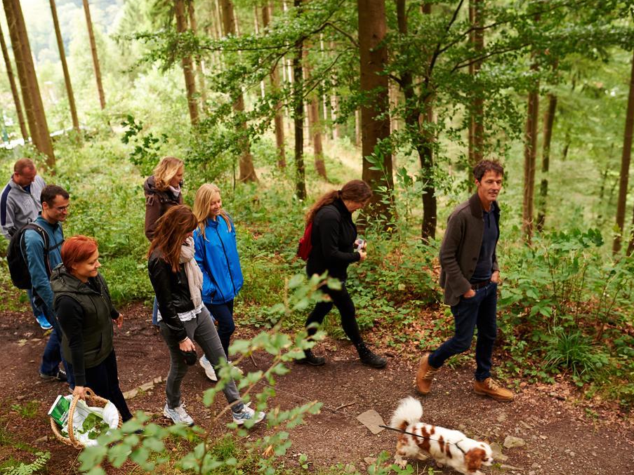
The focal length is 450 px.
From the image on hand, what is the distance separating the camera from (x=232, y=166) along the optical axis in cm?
1015

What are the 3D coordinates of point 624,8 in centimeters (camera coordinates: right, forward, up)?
(477, 720, 357)

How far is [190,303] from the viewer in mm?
3751

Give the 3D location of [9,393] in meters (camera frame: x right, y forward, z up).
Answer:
(-3.24, 4.67, -1.65)

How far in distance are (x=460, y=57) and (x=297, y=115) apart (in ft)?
10.9

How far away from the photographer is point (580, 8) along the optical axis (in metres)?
7.26

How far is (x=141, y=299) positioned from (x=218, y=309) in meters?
3.06

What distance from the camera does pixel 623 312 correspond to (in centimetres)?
543

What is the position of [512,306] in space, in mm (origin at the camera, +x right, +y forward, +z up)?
(2388, 5630, -852)

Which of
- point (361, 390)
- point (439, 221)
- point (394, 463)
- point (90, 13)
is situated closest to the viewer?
point (394, 463)

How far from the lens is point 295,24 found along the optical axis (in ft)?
25.7

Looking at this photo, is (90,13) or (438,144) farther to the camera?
(90,13)

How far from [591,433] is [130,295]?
600 centimetres

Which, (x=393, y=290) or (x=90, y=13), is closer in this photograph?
(x=393, y=290)

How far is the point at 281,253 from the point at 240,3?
252 inches

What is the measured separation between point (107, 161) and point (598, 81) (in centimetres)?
1730

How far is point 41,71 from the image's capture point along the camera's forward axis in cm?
6598

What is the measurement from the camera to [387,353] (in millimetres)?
5467

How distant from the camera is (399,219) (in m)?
7.01

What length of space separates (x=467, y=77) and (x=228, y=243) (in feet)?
17.0

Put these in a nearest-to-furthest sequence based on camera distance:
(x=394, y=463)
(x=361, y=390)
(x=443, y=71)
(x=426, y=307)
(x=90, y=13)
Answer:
(x=394, y=463) → (x=361, y=390) → (x=426, y=307) → (x=443, y=71) → (x=90, y=13)

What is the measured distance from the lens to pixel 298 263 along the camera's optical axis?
7.36 metres
